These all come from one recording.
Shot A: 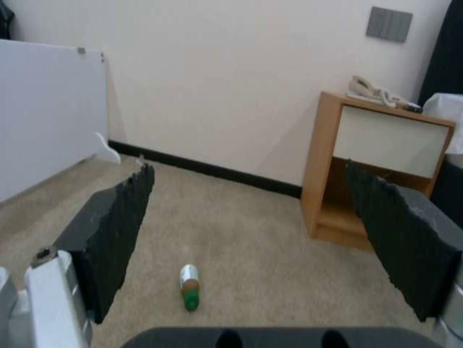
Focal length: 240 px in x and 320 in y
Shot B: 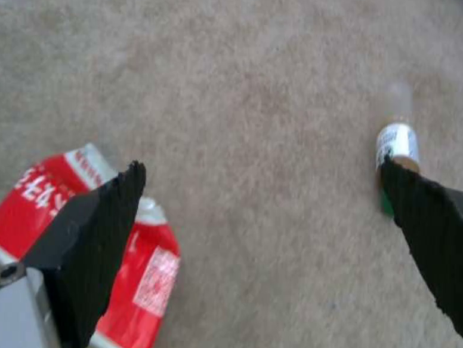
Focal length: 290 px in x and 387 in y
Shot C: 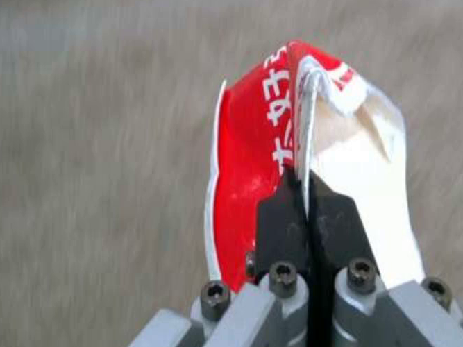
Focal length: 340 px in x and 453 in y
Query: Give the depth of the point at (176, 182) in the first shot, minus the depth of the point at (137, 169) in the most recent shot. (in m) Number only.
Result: 0.842
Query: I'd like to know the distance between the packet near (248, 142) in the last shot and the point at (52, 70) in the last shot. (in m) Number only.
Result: 0.313
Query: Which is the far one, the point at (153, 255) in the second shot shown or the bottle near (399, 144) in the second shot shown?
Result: bottle near (399, 144) in the second shot shown
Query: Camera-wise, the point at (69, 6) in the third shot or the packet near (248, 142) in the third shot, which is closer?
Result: packet near (248, 142) in the third shot
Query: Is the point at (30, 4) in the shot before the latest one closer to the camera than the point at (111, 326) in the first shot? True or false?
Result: True
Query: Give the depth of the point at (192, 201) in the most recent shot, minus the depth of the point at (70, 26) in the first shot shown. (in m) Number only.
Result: -0.890
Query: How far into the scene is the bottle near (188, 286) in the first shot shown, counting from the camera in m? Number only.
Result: 0.618
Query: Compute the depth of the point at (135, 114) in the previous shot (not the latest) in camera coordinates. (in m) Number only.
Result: 0.351
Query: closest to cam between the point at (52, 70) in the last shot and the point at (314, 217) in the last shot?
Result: point at (314, 217) in the last shot
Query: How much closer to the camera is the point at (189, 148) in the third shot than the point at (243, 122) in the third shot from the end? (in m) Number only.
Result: 0.866
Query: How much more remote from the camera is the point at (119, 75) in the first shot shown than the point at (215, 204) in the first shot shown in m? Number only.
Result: 0.166
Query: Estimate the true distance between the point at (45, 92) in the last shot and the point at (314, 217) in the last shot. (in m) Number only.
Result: 0.370
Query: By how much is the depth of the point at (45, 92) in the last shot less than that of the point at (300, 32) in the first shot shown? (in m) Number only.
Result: 0.687
